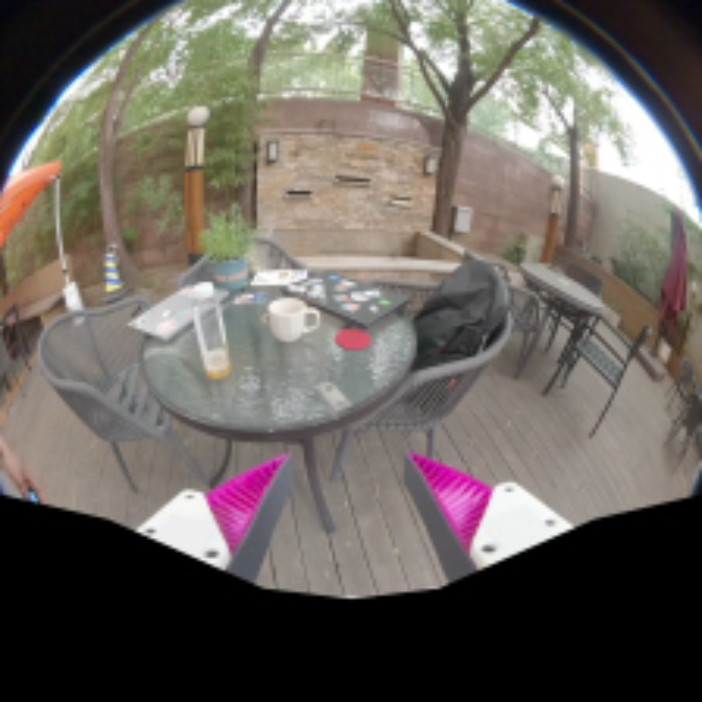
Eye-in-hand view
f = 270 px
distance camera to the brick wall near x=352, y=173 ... 3.11 m
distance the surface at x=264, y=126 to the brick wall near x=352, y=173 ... 1.38 m
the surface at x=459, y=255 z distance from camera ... 2.96 m
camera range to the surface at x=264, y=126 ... 2.40 m
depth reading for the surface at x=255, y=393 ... 0.44 m
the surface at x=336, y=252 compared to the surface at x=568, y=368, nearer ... the surface at x=568, y=368
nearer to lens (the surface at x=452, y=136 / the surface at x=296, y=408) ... the surface at x=296, y=408
